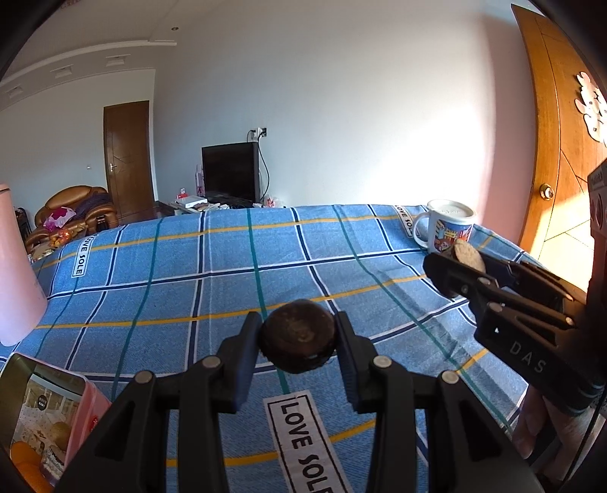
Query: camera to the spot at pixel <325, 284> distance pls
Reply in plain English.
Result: Seen from the camera, the spot at pixel <325, 284> lies at a depth of 30 centimetres.
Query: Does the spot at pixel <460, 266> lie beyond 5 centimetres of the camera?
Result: Yes.
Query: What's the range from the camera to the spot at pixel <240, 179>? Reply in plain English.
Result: From the lens, the spot at pixel <240, 179> is about 161 centimetres away.
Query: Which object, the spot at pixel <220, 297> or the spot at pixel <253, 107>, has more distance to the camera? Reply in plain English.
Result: In this photo, of the spot at pixel <220, 297> and the spot at pixel <253, 107>, the more distant one is the spot at pixel <253, 107>.
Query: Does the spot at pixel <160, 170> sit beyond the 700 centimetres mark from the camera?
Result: No.
